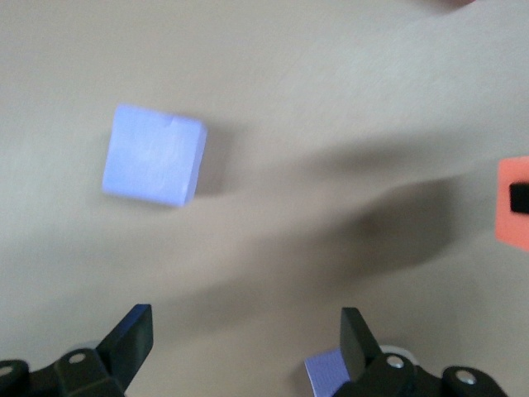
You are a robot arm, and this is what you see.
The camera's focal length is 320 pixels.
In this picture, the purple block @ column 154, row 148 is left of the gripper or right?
Left.
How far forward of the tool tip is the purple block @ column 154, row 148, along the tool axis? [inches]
2.6 inches.
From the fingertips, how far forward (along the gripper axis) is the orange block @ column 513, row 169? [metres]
0.082 metres.
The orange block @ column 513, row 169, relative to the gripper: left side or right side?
Right.
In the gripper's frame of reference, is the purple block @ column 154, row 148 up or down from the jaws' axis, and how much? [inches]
3.7 inches up.
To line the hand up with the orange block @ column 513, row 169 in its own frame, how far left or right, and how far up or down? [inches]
7.7 inches to the right, 3.1 inches up.
